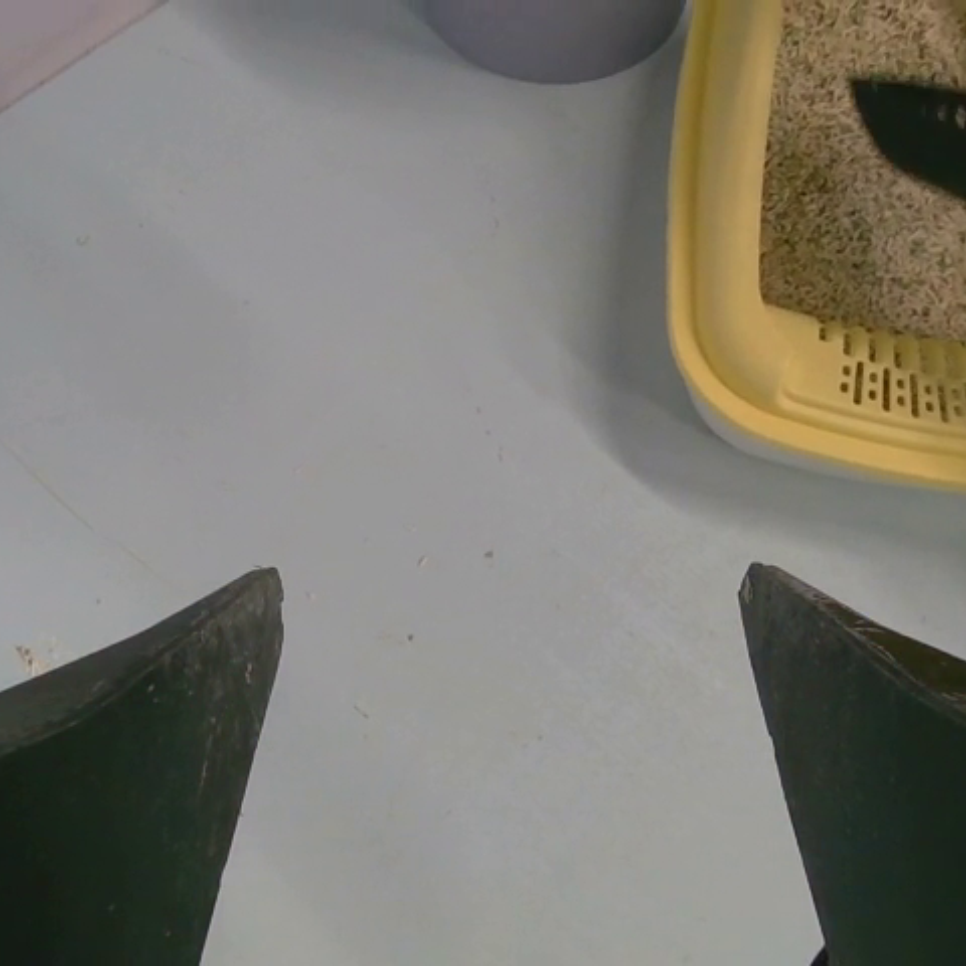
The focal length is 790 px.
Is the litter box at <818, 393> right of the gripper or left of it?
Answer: right
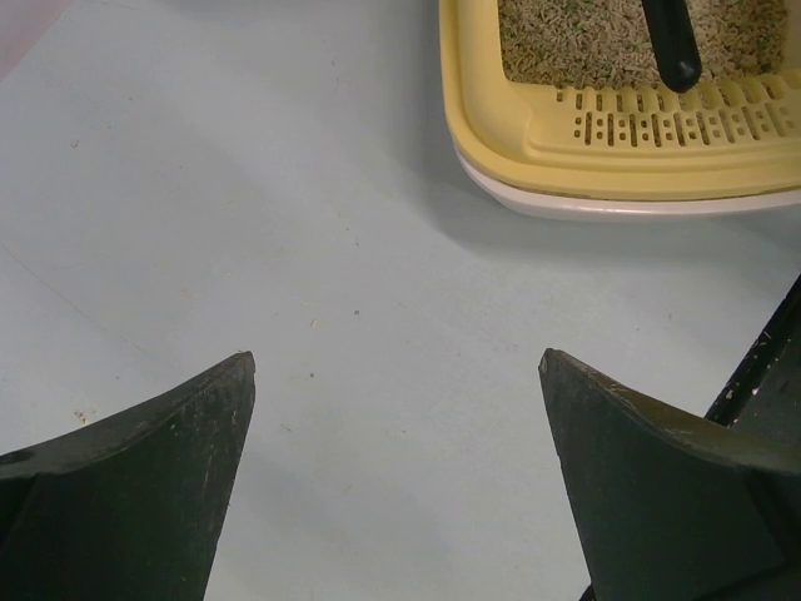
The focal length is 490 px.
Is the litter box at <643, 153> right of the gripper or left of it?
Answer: right
